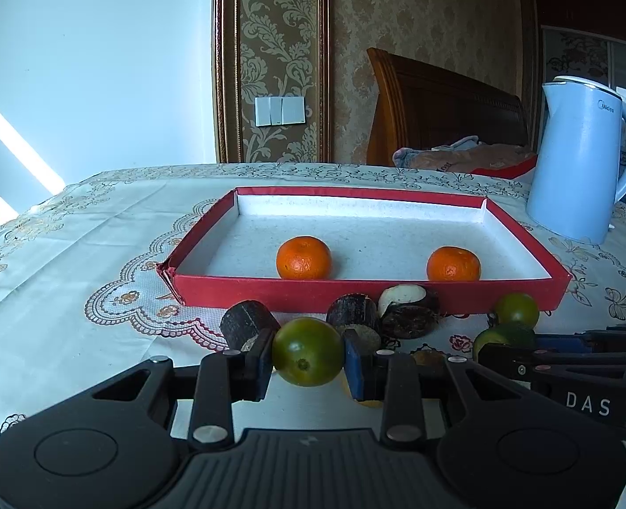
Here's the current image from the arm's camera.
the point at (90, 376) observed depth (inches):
6
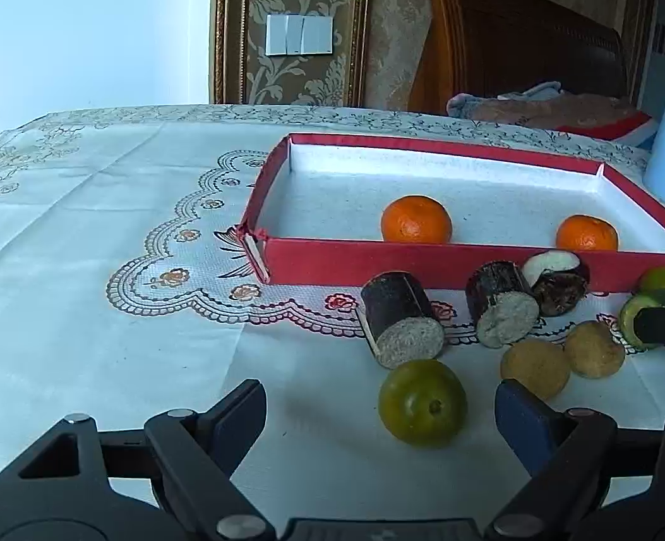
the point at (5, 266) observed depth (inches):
11
